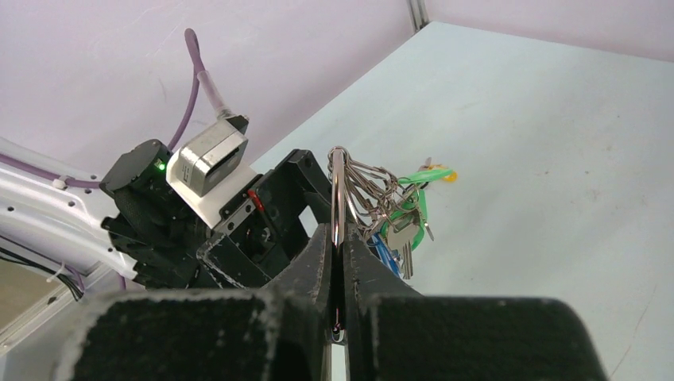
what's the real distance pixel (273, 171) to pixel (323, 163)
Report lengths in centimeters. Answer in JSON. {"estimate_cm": 40.0}
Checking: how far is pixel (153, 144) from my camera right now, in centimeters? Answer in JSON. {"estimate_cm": 28.2}
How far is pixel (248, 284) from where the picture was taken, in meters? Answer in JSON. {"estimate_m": 0.231}
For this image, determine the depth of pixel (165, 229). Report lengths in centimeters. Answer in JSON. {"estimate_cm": 30.8}
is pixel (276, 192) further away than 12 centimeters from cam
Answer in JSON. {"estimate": true}
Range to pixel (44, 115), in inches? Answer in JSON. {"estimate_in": 23.0}
